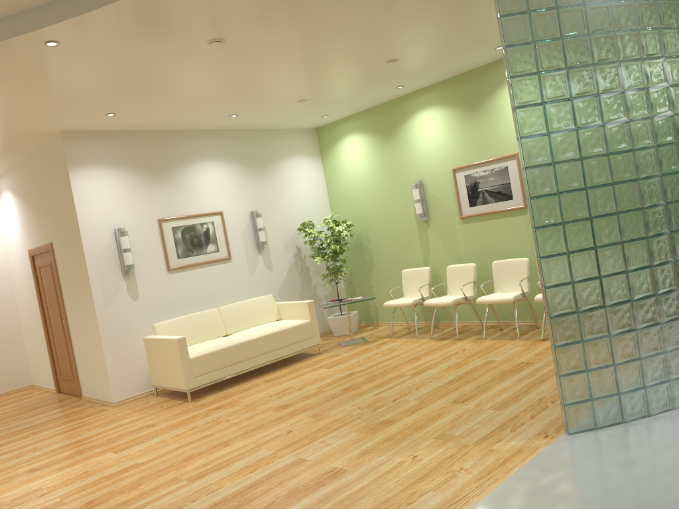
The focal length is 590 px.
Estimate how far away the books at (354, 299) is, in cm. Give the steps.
Edge pixels: (341, 301), (368, 296)
True size ≈ 38.6 cm
Size in pixels = √((368 − 341)² + (301 − 296)²) = 27 px
Distance from the camera = focal length × true size / size in pixels = 590 × 38.6 / 27 = 843.5 cm
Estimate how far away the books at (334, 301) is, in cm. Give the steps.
Edge pixels: (323, 305), (346, 299)
True size ≈ 34.9 cm
Size in pixels = √((346 − 323)² + (305 − 299)²) = 24 px
Distance from the camera = focal length × true size / size in pixels = 590 × 34.9 / 24 = 858.0 cm
